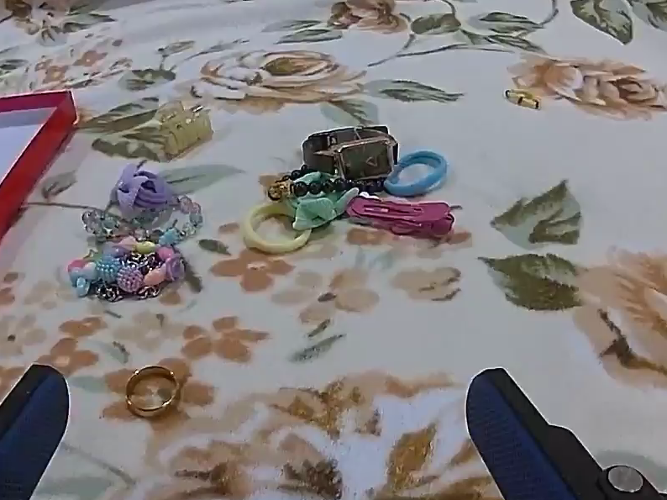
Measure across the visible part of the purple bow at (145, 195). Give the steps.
Physical size ≈ 3.4 cm
Opposite edges: (118, 182), (166, 206)
Size in pixels = √((166 − 118)² + (206 − 182)²) = 54 px
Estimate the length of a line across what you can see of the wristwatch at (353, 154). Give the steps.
Physical size ≈ 5.8 cm
Opposite edges: (303, 157), (397, 152)
Size in pixels = √((397 − 303)² + (157 − 152)²) = 94 px
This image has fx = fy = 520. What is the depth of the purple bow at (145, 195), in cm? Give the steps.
Depth = focal length × physical size / size in pixels = 520 × 3.4 / 54 = 32.7 cm
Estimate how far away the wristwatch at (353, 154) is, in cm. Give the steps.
Depth = focal length × physical size / size in pixels = 520 × 5.8 / 94 = 32.1 cm
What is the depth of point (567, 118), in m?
0.330
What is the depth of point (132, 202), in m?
0.307
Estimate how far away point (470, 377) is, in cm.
18.9
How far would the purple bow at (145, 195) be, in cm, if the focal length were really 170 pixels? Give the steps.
Depth = focal length × physical size / size in pixels = 170 × 3.4 / 54 = 10.7 cm
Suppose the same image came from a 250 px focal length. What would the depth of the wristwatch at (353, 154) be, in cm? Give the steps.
Depth = focal length × physical size / size in pixels = 250 × 5.8 / 94 = 15.4 cm
